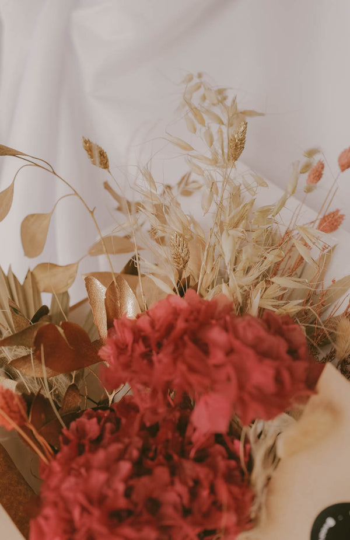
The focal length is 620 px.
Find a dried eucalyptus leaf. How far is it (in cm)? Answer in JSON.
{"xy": [112, 246], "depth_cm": 54.9}
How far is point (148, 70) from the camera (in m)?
0.718
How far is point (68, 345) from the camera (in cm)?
44.1
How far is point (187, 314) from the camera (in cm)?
36.6
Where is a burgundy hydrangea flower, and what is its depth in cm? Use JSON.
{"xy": [209, 361], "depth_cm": 34.8}
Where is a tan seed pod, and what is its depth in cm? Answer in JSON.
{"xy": [237, 143], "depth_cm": 42.6}
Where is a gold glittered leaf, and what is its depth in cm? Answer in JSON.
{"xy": [97, 302], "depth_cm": 47.6}
